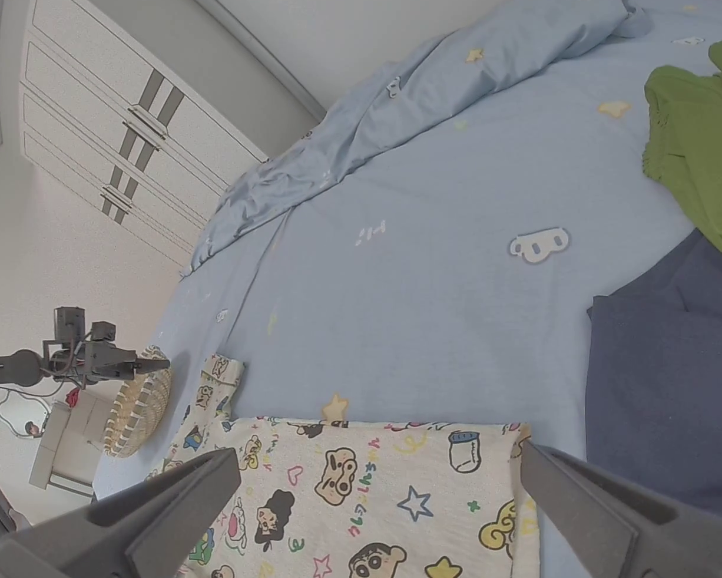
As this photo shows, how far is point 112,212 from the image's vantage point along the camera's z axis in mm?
1863

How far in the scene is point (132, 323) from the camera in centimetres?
225.4

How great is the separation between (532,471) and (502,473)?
0.301 feet

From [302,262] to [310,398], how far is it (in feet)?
0.844

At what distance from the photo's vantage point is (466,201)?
32.4 cm

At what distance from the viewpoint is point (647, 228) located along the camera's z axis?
6.80 inches

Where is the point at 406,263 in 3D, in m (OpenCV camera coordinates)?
(0.050, -0.028, 0.332)

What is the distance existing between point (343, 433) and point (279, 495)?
0.100 m

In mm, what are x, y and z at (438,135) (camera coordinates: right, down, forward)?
(123, -247, 455)

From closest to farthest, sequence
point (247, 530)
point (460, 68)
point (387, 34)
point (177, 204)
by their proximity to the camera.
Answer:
point (247, 530) < point (460, 68) < point (387, 34) < point (177, 204)

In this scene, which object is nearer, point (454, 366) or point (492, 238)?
point (454, 366)

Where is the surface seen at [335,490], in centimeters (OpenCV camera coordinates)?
(-2.3, 16.8, 22.6)

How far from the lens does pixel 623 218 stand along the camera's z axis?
190mm

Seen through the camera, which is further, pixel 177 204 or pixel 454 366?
pixel 177 204

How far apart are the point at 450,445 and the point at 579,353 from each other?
10.4 centimetres

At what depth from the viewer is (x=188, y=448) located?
1.303ft

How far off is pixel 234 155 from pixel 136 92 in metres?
0.570

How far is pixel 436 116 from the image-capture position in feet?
1.564

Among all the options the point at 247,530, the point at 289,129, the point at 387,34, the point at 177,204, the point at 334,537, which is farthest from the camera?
the point at 177,204

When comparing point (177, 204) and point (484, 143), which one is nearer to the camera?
point (484, 143)

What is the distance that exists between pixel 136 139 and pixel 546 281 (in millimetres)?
1862

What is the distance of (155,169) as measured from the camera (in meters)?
1.456

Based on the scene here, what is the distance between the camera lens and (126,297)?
7.174 ft
